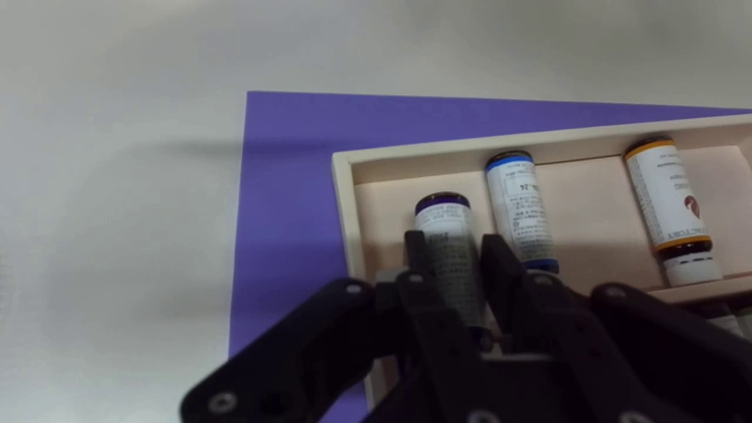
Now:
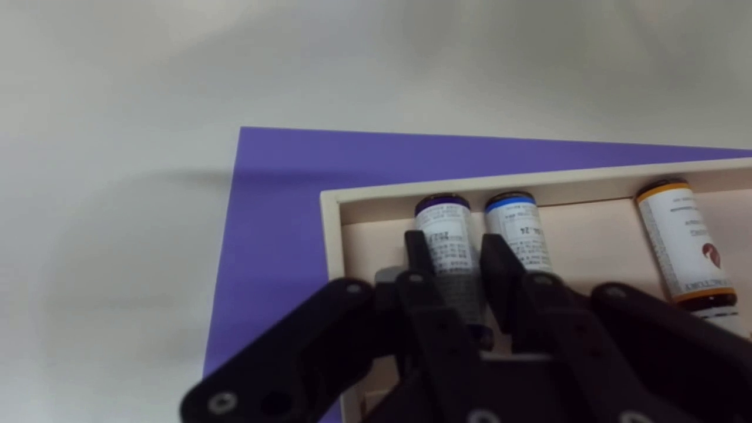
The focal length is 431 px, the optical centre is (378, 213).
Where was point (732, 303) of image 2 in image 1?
[708, 249]
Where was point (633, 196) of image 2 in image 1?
[622, 153]
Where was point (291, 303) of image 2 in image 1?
[308, 260]
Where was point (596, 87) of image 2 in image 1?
[588, 49]
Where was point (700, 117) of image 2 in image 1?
[685, 77]
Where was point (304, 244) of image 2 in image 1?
[317, 205]
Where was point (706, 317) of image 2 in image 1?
[685, 262]
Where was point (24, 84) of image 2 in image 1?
[27, 52]
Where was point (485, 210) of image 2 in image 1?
[486, 169]
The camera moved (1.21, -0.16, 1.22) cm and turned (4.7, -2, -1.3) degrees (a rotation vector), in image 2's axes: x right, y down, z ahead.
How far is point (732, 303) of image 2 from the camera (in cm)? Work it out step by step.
Match in image 1: (708, 249)
Lens distortion: small
With the camera's turn undone = (708, 249) rotated by (-4.7, 2, 1.3) degrees = (735, 294)
Shift in y = 294 - 303 = -9 px, too small to triangulate
Depth by eye ≈ 18.8 cm
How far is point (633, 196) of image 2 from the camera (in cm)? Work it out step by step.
Match in image 1: (622, 153)
Lens distortion: small
With the camera's turn undone = (622, 153) rotated by (-4.7, 2, 1.3) degrees = (641, 194)
Shift in x = 641 - 633 = 8 px, too small to triangulate
Depth by eye ≈ 22.9 cm
